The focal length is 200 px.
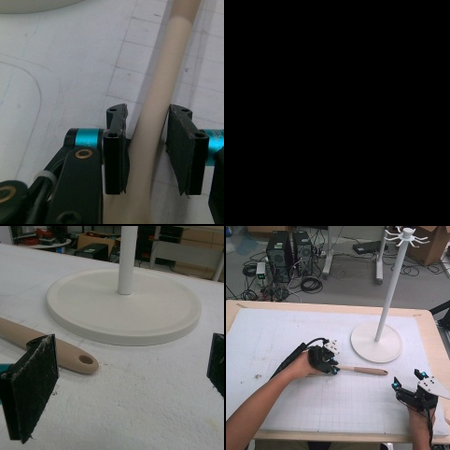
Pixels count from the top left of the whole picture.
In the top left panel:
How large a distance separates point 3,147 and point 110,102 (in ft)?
0.212

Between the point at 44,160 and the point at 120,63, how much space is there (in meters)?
0.072

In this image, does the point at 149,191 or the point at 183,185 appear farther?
the point at 149,191

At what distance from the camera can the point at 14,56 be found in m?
0.134

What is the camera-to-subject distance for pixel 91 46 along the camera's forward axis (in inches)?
5.21

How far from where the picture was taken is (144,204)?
8.6cm

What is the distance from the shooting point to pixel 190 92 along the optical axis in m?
0.118

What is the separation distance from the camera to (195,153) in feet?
0.221

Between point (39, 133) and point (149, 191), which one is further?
point (39, 133)

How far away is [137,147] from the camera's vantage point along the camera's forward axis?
0.299ft

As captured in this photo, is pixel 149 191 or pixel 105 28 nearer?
pixel 149 191

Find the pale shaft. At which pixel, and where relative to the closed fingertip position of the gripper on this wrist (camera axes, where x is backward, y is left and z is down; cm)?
(154, 116), offset (1.8, -0.1, -0.6)

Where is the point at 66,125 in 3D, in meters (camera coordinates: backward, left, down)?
(-0.118, 0.025, 0.008)

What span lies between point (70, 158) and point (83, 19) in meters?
0.108

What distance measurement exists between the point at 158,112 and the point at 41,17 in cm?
10.8

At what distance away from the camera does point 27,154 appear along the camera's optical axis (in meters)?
0.114

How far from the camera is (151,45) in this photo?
0.425 ft

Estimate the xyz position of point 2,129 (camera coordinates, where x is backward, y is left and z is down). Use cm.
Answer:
(-12.0, 6.2, 1.0)
